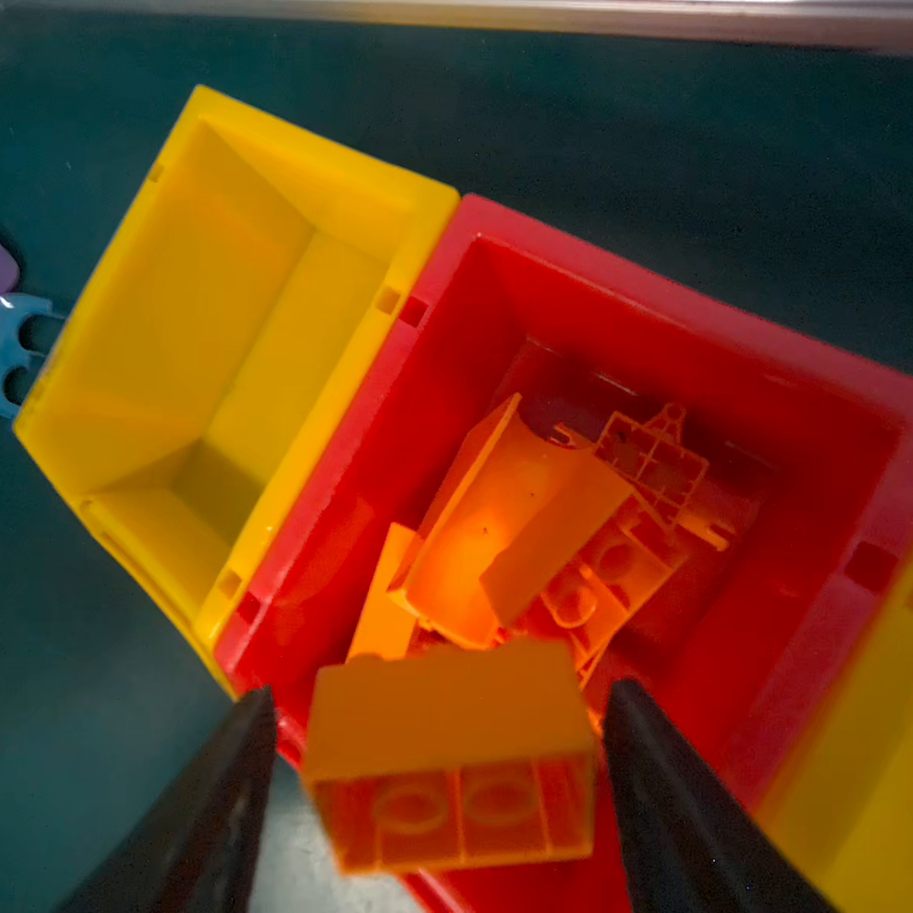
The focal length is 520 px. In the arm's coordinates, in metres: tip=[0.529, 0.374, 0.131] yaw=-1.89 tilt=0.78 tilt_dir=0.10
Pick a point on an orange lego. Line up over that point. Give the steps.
Orange lego: pixel (491, 758)
Going straight down, the gripper lands at: (414, 716)
Gap right in the picture: about 0.015 m
Gap up in the picture: about -0.004 m
Picture right, in the arm's axes = (cos(yaw), sin(yaw)) = (cos(-1.89), sin(-1.89)) = (-0.314, -0.949)
Picture up, in the arm's axes = (-sin(yaw), cos(yaw)) = (0.949, -0.314)
Move = gap right * picture right + gap up * picture up = 0.015 * (-0.314, -0.949) + (-0.004) * (0.949, -0.314) = (-0.009, -0.013) m
Target = tip + move = (0.529, 0.374) + (-0.009, -0.013) = (0.520, 0.361) m
Length of the move = sqrt((-0.009)^2 + (-0.013)^2) = 0.016 m
Lined up already (within 0.02 m)? 0.016 < 0.02, so yes
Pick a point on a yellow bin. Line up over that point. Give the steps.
Yellow bin: pixel (262, 261)
Going straight down, the gripper lands at: (414, 716)
Gap right in the picture: about -0.116 m
Gap up in the picture: about 0.159 m
Picture right, in the arm's axes = (cos(yaw), sin(yaw)) = (cos(-1.89), sin(-1.89)) = (-0.314, -0.949)
Picture up, in the arm's axes = (-sin(yaw), cos(yaw)) = (0.949, -0.314)
Move = gap right * picture right + gap up * picture up = -0.116 * (-0.314, -0.949) + 0.159 * (0.949, -0.314) = (0.187, 0.060) m
Target = tip + move = (0.529, 0.374) + (0.187, 0.060) = (0.716, 0.434) m
Length of the move = sqrt(0.187^2 + 0.060^2) = 0.196 m
Lined up already (within 0.02 m)? 0.196 >= 0.02, so no
